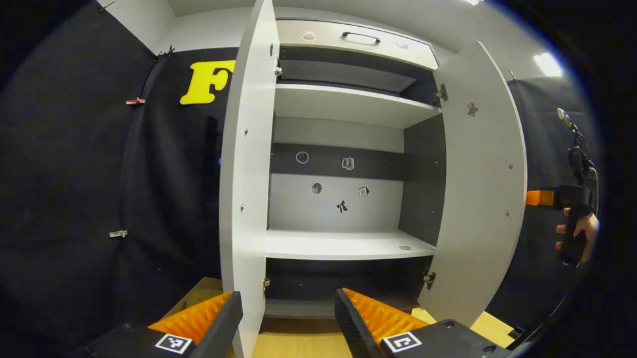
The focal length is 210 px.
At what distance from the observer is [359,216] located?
2.491ft

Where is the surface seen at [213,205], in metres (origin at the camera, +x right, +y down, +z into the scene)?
(-0.468, 0.133, 0.848)

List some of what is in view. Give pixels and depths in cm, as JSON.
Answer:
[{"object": "grey cabinet", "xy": [343, 244], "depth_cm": 55.1}]

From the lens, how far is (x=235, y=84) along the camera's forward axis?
198 millimetres

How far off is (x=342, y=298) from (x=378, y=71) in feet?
2.379

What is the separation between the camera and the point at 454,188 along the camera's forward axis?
45.8 cm

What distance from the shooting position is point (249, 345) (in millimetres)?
234

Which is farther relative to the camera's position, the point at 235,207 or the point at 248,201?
the point at 248,201

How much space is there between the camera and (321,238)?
0.602m

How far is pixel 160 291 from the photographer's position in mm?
708

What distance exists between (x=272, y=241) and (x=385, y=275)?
1.576 feet

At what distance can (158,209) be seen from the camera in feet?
2.472

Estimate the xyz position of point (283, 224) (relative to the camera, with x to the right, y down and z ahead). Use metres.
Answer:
(-0.124, 0.186, 0.722)

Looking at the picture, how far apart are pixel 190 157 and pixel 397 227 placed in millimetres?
955

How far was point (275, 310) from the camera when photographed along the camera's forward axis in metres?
0.431

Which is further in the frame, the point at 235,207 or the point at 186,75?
the point at 186,75

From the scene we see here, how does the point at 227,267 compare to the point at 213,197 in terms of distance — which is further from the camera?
the point at 213,197

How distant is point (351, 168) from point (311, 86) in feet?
1.214
